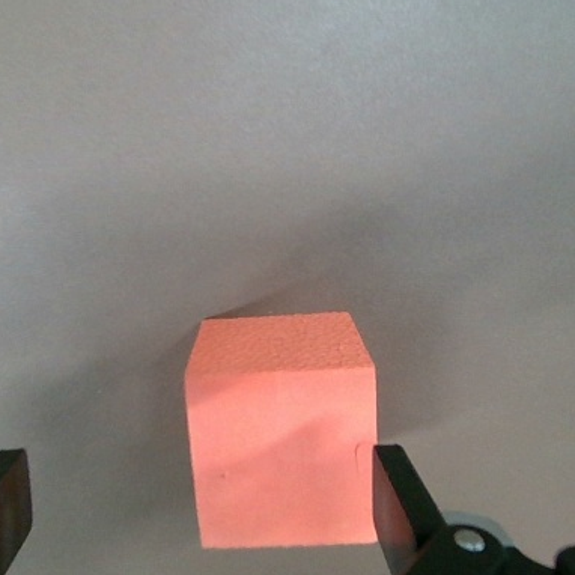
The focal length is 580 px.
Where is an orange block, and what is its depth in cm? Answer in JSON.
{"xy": [279, 387], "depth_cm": 17.6}
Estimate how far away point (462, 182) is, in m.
0.22
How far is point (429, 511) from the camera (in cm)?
11.6
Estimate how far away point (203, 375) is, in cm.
17.8
